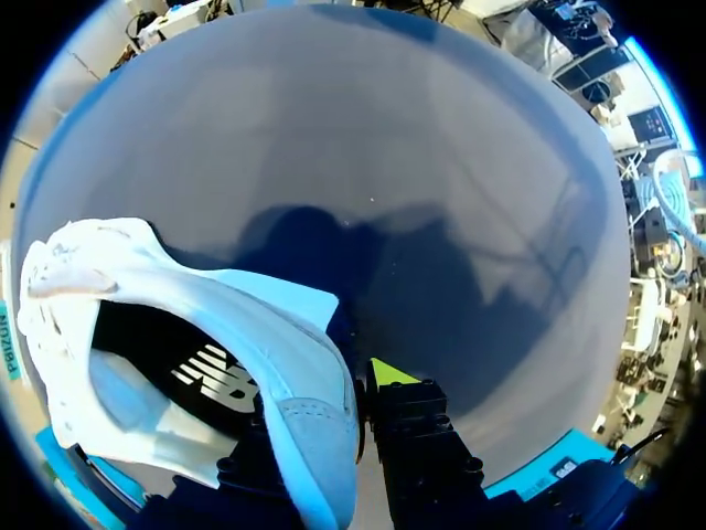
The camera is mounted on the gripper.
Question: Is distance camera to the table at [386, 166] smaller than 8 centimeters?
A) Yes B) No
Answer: B

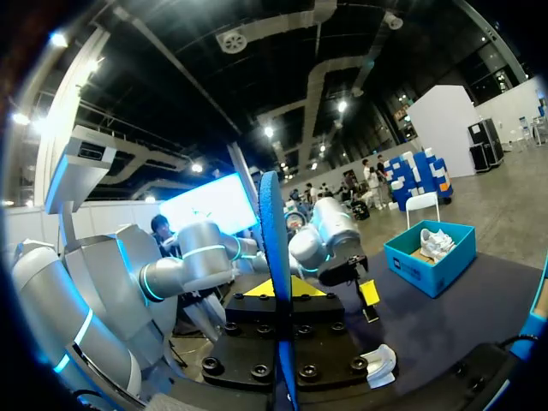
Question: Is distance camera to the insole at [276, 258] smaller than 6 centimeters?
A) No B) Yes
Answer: A

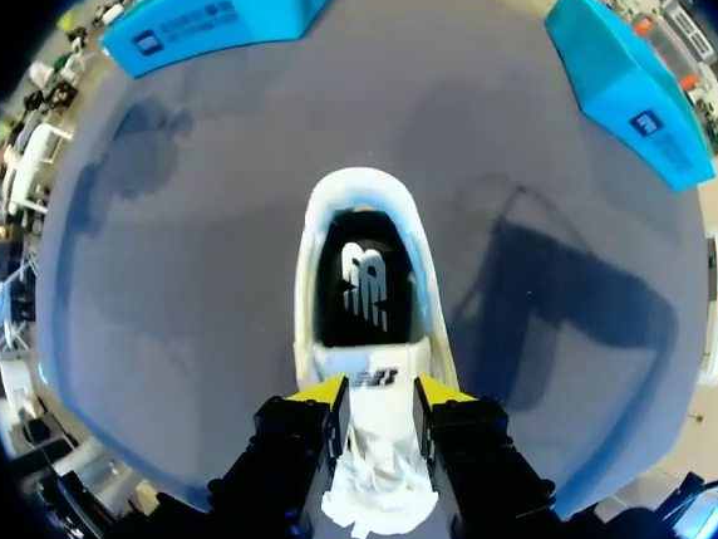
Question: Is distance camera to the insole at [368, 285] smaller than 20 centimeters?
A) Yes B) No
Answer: A

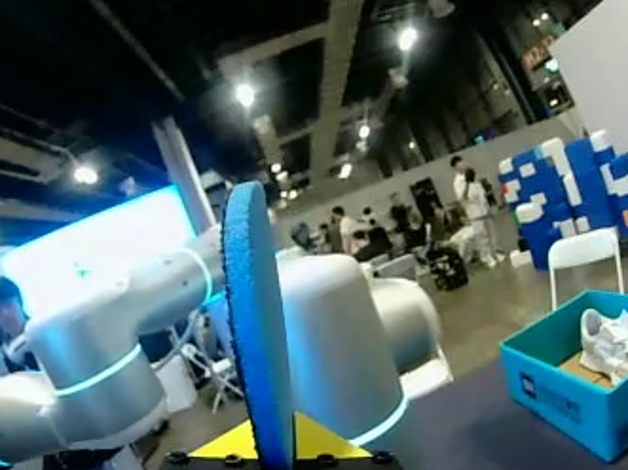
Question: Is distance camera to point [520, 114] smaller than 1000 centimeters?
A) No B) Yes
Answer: B

